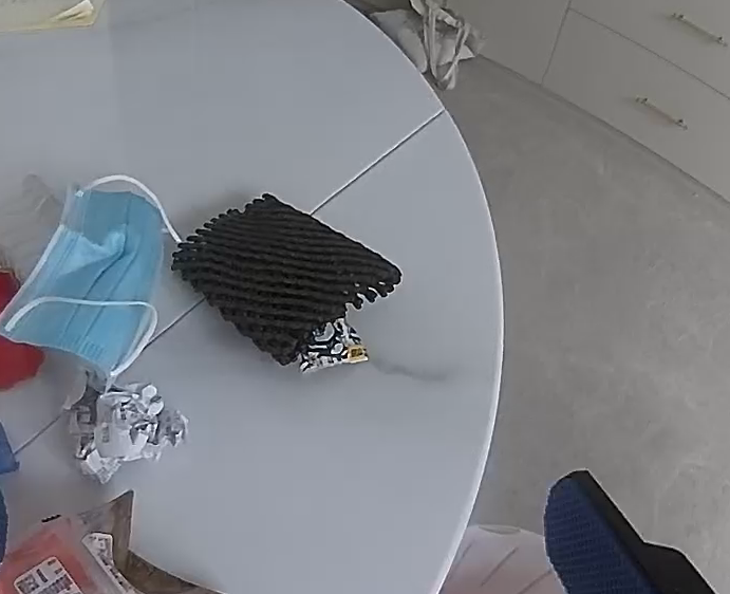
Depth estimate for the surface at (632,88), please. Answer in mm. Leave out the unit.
1820
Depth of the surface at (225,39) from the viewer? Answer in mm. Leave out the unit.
638
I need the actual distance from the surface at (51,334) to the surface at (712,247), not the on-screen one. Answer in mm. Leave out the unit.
1871
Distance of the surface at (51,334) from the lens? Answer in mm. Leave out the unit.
308
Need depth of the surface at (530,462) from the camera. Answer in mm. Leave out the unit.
1239
